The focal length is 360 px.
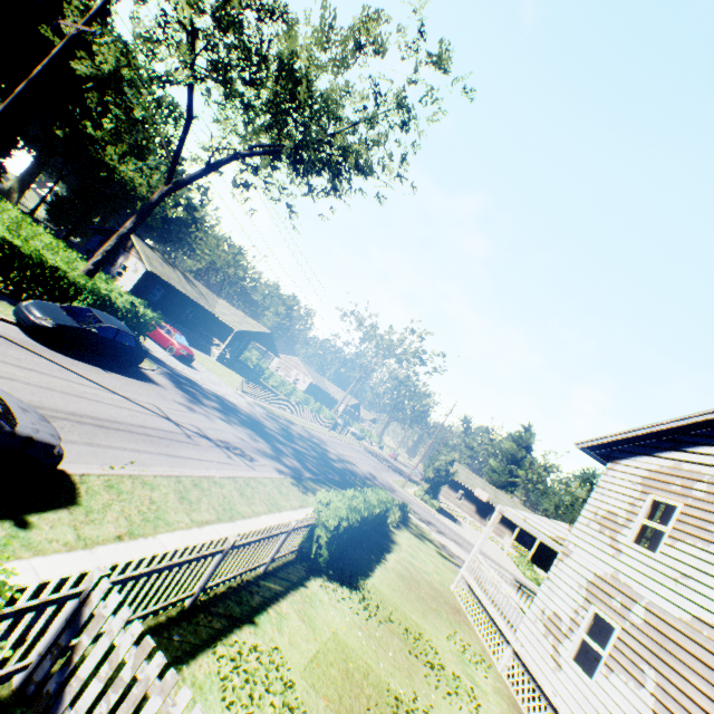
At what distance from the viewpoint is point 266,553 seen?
7.96 meters

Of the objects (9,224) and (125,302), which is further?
(9,224)

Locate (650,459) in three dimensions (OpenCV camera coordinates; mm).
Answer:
(9058, 3145, 11000)

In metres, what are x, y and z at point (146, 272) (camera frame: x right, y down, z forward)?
(-20.97, -8.40, 35.59)

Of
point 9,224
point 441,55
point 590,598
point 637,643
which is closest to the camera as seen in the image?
point 637,643

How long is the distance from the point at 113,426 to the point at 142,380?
6541mm

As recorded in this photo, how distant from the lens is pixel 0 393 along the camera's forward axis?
19.9 feet

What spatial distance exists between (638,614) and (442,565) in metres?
12.2

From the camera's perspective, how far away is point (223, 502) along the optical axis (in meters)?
9.88

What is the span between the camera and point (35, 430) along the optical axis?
19.0 ft

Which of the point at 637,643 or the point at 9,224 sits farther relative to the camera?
the point at 9,224

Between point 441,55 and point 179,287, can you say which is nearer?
point 441,55

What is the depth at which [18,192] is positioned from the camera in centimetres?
7406

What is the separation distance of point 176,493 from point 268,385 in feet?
161

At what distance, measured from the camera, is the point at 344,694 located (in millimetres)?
6289

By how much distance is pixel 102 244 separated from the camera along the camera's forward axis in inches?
1511

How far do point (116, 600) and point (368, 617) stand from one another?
764 cm

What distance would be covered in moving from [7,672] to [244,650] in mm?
3345

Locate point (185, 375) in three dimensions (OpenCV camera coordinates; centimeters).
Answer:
(-1095, 118, 2283)

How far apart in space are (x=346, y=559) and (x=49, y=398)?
9886 millimetres

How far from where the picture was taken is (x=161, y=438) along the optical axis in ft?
37.7

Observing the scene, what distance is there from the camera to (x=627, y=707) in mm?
7750

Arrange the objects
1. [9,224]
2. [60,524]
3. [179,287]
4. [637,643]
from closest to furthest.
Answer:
[60,524] < [637,643] < [9,224] < [179,287]
